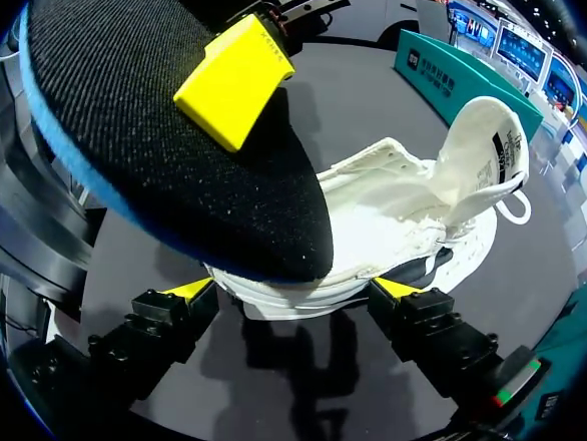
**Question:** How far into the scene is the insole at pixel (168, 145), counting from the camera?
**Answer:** 34 millimeters

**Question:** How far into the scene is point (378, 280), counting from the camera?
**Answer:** 107 millimeters

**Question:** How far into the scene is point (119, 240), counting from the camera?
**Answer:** 213 millimeters

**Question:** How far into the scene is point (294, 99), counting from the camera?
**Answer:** 353 millimeters

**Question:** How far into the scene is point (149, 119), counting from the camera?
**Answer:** 30 millimeters

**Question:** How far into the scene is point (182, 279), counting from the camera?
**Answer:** 192 millimeters

